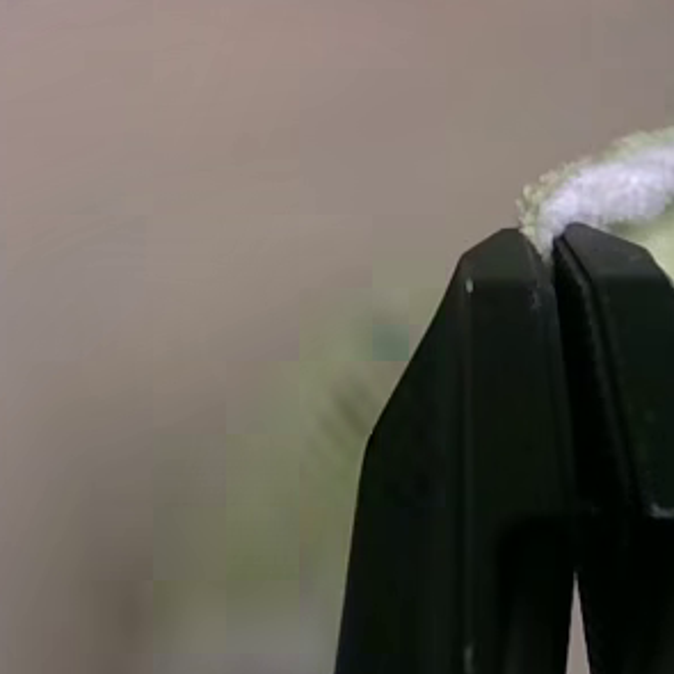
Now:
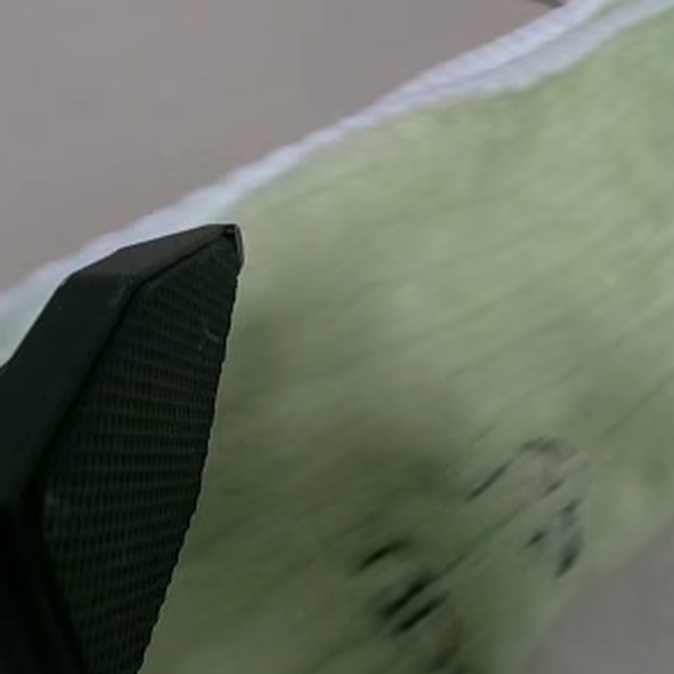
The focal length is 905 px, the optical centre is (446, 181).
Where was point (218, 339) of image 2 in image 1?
on the gripper
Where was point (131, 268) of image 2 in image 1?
on the gripper
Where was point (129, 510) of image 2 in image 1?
on the gripper
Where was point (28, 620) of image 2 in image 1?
on the gripper
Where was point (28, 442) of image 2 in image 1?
on the gripper
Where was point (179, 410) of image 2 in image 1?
on the gripper
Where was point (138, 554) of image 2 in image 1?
on the gripper
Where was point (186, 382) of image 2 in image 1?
on the gripper
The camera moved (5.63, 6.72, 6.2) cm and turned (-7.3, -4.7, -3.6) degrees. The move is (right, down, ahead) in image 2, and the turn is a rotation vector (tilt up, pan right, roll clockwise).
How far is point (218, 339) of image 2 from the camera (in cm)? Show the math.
Match in image 1: it moves with the camera, so can't triangulate
Depth by eye ≈ 9.8 cm
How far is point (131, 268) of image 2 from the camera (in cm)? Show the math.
Match in image 1: it moves with the camera, so can't triangulate
Depth by eye ≈ 8.2 cm
